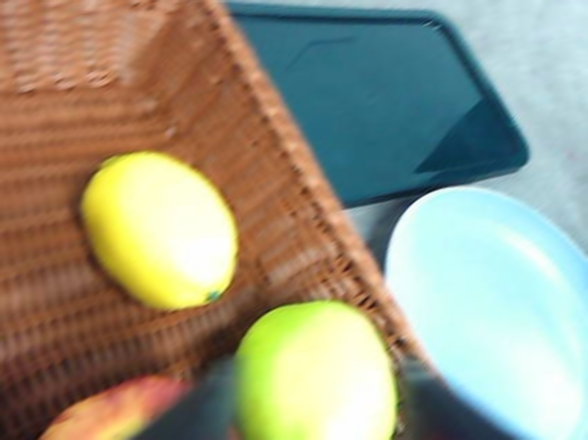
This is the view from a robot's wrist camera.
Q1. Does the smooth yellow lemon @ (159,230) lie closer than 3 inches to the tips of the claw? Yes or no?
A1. no

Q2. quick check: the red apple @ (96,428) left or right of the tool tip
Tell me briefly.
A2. It's left for the red apple @ (96,428).

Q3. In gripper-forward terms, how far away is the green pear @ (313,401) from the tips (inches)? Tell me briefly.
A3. That'd be 3.5 inches.

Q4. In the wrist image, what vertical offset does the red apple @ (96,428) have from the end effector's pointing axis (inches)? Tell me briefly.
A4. It's 1.9 inches down.

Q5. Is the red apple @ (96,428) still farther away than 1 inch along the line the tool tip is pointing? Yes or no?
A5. yes

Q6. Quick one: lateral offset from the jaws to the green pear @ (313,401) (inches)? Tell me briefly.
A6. That's 0.1 inches left.

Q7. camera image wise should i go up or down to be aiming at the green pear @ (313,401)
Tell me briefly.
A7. I'd say down.

